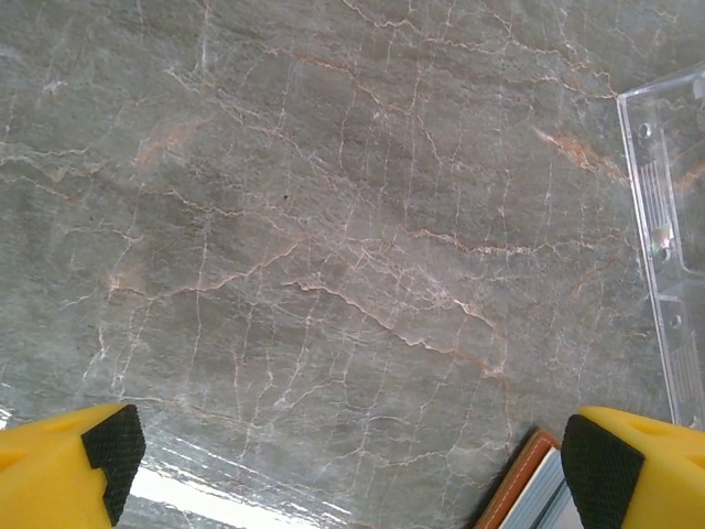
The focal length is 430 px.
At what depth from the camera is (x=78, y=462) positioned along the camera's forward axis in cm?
7.4

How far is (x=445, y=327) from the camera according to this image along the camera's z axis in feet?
0.579

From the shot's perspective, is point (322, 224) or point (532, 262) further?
point (532, 262)

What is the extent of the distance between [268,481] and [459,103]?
0.524ft

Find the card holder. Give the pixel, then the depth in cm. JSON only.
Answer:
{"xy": [527, 490], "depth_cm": 19.7}

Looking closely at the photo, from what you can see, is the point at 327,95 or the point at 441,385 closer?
the point at 327,95

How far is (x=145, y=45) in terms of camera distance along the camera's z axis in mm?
129

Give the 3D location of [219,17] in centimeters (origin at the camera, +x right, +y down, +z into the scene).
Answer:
(-4.0, -7.8, 13.5)

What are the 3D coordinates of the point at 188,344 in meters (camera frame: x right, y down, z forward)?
(-0.053, 0.026, 0.144)

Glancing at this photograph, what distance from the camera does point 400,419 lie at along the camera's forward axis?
0.175 m

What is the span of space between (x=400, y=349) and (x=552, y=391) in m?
0.084

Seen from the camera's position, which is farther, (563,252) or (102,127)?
(563,252)

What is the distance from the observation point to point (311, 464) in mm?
164

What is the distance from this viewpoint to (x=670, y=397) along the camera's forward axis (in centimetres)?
22.9

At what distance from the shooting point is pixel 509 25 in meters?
0.169

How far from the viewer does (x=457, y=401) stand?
183 millimetres

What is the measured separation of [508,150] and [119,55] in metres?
0.143

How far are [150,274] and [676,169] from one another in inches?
9.39
